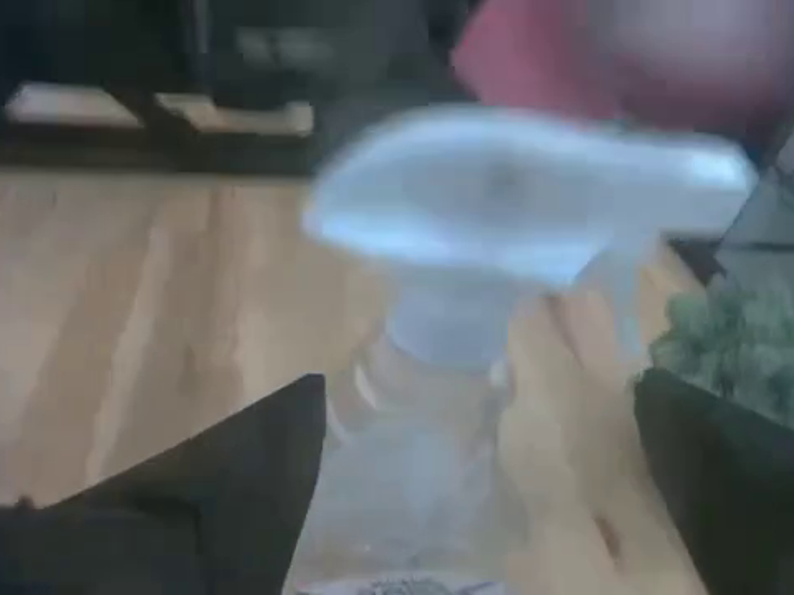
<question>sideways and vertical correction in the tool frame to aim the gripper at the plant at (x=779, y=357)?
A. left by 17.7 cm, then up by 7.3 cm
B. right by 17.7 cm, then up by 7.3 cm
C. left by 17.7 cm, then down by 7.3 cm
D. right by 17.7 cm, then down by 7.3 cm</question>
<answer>D</answer>
